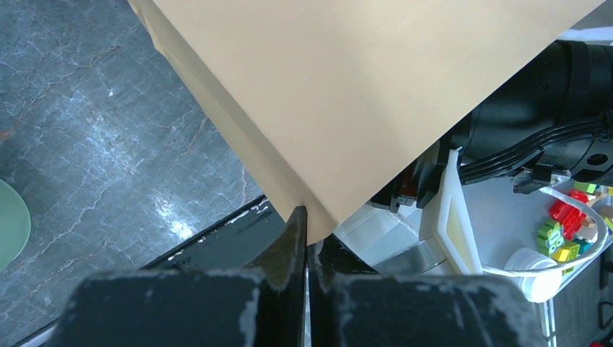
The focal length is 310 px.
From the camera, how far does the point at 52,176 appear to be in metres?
0.273

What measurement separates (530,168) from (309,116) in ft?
0.320

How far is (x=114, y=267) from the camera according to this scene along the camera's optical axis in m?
0.314

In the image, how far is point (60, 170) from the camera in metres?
0.274

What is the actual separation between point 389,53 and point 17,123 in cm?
30.4

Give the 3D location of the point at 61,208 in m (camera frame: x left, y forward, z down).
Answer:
(0.228, 0.282, 0.031)

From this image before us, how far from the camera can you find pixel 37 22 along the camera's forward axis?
24.4cm

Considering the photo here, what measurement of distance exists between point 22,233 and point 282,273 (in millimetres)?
313

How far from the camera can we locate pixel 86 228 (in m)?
0.295

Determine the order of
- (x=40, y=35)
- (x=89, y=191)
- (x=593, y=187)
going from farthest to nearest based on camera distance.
1. (x=593, y=187)
2. (x=89, y=191)
3. (x=40, y=35)

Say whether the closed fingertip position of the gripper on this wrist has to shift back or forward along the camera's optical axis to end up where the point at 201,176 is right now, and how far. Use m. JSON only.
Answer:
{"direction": "forward", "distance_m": 0.177}

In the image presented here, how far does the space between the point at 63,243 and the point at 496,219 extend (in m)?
0.619

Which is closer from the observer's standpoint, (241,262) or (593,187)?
(241,262)

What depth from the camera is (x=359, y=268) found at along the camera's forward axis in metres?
0.079

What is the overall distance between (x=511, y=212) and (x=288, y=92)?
58.5 centimetres

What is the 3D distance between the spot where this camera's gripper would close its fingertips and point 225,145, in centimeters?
20.5

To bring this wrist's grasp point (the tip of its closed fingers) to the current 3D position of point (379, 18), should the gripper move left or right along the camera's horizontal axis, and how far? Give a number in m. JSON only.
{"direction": "right", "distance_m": 0.027}

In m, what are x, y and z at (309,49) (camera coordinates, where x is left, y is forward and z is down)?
(0.001, 0.122, -0.049)

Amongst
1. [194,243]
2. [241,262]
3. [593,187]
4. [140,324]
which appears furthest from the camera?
[593,187]

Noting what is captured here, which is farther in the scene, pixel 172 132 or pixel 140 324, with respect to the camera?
pixel 172 132

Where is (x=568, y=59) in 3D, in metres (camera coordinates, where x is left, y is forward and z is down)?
(-0.106, 0.127, -0.047)

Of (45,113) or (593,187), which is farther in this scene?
(593,187)

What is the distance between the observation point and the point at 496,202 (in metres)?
0.539

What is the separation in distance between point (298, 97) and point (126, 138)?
0.772 ft

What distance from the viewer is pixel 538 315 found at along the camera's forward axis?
682 mm

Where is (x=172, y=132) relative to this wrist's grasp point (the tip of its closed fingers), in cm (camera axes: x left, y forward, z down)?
(13.4, 15.5, -6.0)

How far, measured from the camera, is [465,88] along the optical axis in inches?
4.40
